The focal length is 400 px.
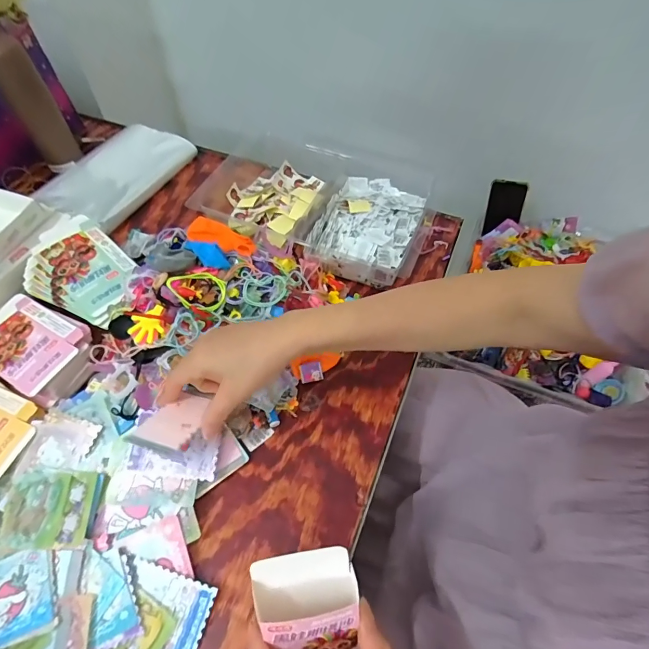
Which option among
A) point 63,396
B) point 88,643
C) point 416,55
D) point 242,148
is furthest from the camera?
point 242,148

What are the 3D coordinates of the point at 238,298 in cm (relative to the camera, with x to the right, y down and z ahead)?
(-10.3, -3.1, 47.9)

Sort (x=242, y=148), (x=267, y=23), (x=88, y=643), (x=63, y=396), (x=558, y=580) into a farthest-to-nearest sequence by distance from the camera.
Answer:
(x=242, y=148) > (x=267, y=23) > (x=63, y=396) > (x=88, y=643) > (x=558, y=580)

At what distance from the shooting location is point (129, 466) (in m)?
0.39

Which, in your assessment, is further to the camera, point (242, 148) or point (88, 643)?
point (242, 148)

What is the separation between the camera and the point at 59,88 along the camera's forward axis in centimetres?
69.2

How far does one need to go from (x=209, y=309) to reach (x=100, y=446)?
0.18 metres

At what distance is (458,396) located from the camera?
528mm

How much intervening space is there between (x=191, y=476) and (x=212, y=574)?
8.9 cm

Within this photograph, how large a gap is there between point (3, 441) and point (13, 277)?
0.675ft

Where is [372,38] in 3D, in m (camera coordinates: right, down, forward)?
(0.079, -0.472, 0.662)

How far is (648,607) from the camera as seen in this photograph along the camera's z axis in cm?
20.1

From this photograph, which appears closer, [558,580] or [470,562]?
[558,580]

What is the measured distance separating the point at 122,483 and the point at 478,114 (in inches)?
38.56

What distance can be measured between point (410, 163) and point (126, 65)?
754 mm

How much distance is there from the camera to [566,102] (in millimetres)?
878

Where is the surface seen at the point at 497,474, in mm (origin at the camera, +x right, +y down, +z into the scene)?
(168, 146, 390)

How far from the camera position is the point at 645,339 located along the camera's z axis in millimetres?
269

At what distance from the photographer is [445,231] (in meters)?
0.62

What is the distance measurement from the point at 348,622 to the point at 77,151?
0.75 m

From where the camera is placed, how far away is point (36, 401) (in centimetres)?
43.1

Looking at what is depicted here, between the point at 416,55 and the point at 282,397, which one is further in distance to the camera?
the point at 416,55

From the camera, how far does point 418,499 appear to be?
49.1 centimetres
